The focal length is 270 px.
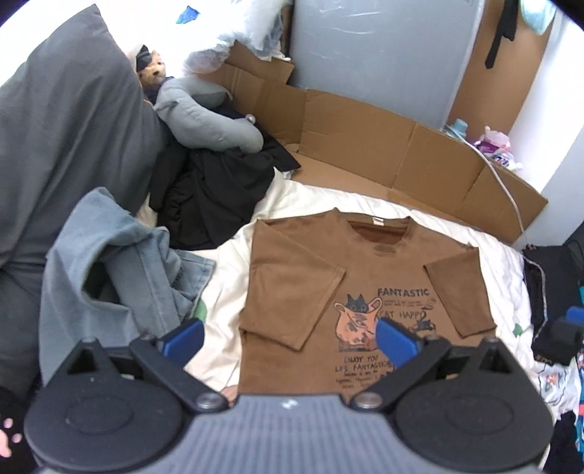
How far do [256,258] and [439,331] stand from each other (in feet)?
1.215

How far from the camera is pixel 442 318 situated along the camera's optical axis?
0.448m

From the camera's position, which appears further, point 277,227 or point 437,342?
point 277,227

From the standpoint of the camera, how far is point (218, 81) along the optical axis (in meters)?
0.602

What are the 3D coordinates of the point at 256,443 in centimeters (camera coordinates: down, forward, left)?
(3.9, 4.5, 0.6)

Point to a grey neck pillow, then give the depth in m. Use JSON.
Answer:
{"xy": [204, 120], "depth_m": 0.467}

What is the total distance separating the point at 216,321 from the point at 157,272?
12.0cm

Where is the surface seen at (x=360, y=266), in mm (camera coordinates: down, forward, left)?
(24, 503, -141)

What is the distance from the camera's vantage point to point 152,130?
0.461 meters

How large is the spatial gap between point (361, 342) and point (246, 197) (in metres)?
0.332

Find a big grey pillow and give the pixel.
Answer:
[62,146]

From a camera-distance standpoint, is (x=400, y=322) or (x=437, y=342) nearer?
(x=437, y=342)

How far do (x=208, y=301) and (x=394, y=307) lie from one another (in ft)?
1.071

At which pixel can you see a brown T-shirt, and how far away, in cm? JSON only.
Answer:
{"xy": [292, 277], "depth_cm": 47.4}

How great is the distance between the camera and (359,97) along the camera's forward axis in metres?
0.566

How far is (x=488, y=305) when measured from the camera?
46.6 centimetres

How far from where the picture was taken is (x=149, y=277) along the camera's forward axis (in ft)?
1.159

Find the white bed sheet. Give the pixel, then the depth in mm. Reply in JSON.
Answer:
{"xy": [226, 314], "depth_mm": 419}

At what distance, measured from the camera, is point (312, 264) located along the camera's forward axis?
496 millimetres

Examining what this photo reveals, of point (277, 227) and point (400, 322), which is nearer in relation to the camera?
point (400, 322)

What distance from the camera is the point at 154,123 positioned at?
0.463m
